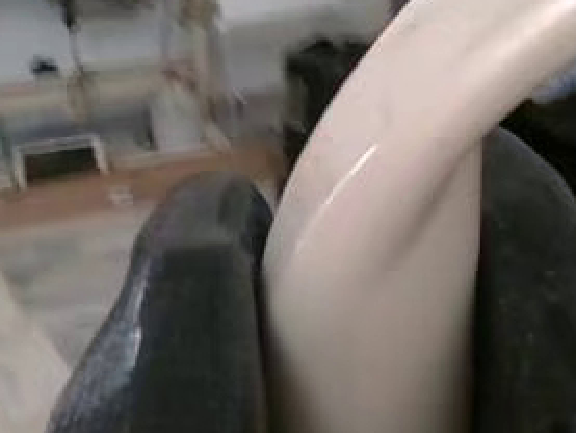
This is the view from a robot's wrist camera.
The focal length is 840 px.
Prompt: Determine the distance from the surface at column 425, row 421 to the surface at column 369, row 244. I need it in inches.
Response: 0.7 in.

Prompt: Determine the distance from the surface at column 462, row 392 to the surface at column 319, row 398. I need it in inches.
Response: 0.5 in.

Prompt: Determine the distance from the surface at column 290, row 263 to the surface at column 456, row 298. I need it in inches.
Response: 0.5 in.

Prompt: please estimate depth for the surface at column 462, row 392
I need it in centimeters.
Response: 7.1 cm.

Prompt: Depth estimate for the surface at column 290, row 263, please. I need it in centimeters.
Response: 7.0 cm.

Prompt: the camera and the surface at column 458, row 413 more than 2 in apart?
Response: Yes.

